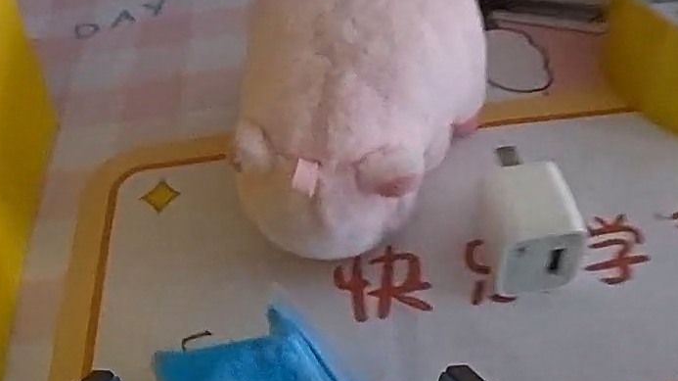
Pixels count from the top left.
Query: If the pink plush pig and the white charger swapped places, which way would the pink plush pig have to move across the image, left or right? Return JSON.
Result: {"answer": "right"}
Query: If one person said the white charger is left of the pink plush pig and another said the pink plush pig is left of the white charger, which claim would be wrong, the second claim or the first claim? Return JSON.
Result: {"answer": "the first claim"}
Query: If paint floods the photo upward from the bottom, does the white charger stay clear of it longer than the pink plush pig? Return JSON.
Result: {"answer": "no"}
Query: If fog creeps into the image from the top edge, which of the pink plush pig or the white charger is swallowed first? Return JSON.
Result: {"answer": "the pink plush pig"}
